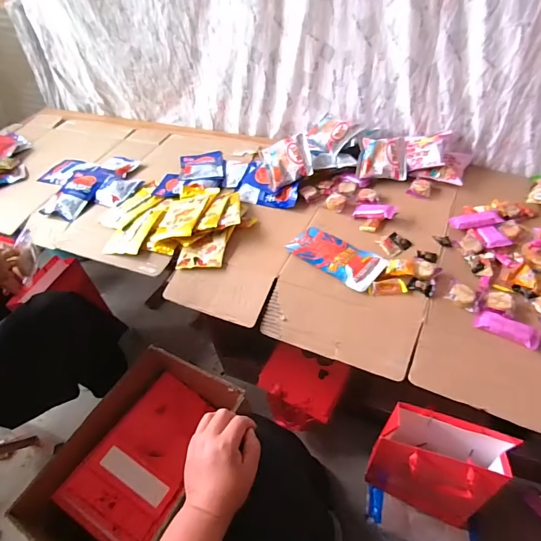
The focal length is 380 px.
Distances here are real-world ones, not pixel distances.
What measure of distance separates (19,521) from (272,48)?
3.840ft

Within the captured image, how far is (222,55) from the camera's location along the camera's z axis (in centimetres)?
104.7

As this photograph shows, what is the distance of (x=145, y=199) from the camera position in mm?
988

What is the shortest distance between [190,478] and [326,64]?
93.7 cm

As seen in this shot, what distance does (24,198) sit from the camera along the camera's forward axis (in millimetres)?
1099

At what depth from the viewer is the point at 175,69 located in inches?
44.80

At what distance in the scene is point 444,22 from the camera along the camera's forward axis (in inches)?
30.99

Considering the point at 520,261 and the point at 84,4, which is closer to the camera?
the point at 520,261

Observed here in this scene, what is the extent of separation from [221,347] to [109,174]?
581mm

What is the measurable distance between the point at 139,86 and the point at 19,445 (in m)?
1.115

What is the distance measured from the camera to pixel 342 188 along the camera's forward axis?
0.909 meters

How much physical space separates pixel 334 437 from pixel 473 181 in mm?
724

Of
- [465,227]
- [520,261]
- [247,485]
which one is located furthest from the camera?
[465,227]

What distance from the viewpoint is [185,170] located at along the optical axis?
1.012m

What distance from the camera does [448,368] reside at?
623 millimetres

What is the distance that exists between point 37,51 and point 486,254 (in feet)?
5.315

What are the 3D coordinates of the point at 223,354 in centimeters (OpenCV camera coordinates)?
(-13.1, 23.5, 105.8)

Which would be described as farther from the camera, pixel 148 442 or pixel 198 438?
pixel 148 442

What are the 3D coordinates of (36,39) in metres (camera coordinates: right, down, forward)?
(-0.825, -0.815, 1.342)

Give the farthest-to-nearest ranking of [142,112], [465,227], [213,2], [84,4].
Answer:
[142,112]
[84,4]
[213,2]
[465,227]

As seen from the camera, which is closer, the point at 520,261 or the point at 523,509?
the point at 520,261

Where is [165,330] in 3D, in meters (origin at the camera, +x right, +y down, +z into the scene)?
(-0.352, 0.203, 1.280)

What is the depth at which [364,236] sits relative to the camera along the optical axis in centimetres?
80.9
